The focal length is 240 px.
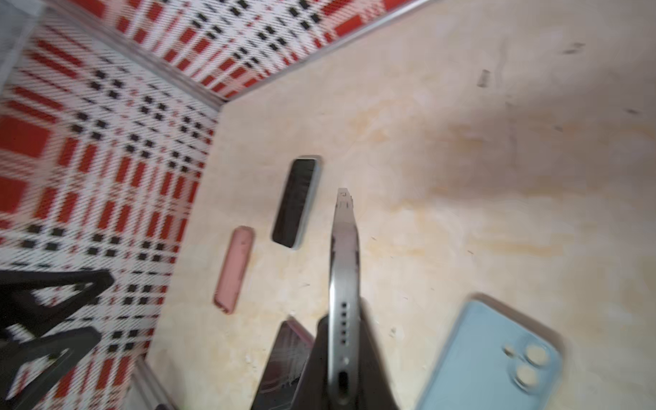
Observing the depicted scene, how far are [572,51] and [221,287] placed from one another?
61.3 cm

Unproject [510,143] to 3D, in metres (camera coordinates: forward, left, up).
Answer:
(0.240, -0.189, 0.059)

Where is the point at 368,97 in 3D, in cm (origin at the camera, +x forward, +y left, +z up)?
(38.5, -6.7, 16.3)

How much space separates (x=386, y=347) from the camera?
0.268 metres

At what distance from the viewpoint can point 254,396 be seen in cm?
36.7

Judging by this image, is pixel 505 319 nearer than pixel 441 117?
Yes

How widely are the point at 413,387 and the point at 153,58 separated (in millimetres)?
911

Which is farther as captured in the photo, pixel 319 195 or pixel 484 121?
pixel 319 195

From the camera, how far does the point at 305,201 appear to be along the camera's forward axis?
0.401m

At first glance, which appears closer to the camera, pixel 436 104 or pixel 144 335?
pixel 436 104

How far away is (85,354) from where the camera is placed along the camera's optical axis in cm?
19.1

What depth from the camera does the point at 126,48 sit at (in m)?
0.647

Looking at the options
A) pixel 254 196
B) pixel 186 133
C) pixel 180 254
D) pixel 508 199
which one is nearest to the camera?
pixel 508 199

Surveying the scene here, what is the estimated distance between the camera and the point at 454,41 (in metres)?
0.312

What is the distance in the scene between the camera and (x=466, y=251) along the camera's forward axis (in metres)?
0.241

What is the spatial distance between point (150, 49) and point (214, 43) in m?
0.201

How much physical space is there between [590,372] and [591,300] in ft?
0.158

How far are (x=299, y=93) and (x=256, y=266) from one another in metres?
0.344

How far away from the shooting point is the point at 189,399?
18.97 inches

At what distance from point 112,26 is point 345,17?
0.587 m

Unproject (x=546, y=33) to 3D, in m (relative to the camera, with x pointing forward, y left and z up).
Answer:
(0.244, -0.233, 0.171)

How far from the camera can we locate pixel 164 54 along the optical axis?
0.672 metres

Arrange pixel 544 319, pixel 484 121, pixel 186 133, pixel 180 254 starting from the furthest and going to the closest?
pixel 186 133 > pixel 180 254 > pixel 484 121 > pixel 544 319
